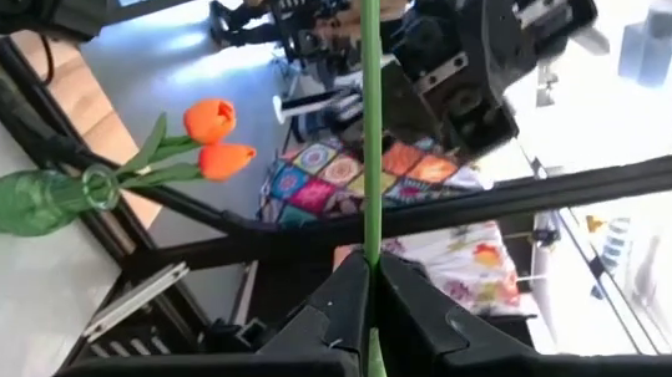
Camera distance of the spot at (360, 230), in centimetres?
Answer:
Roughly 52.1 centimetres.
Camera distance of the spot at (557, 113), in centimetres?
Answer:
Roughly 423.8 centimetres.
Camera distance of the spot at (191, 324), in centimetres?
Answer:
Roughly 72.3 centimetres.
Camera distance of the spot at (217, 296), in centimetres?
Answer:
Roughly 242.6 centimetres.
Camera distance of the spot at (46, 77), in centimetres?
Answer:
Roughly 52.6 centimetres.
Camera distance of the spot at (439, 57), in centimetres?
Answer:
Roughly 27.3 centimetres.
